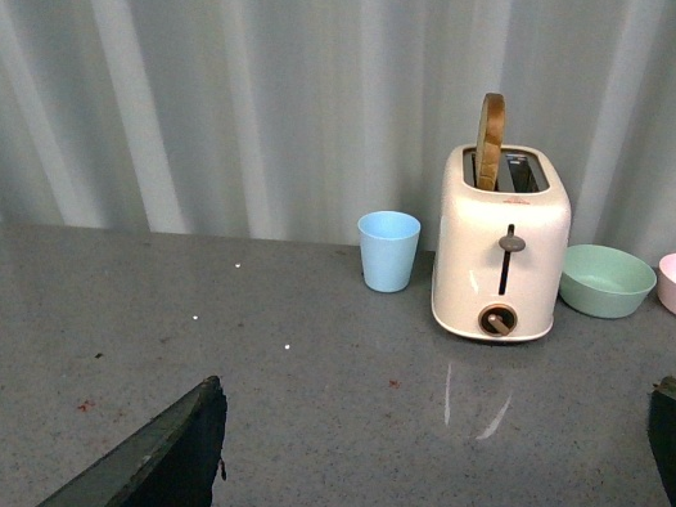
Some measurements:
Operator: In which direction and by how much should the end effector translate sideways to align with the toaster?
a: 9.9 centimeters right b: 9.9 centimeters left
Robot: a
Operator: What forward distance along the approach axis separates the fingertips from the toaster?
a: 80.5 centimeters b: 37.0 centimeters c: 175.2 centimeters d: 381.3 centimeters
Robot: b
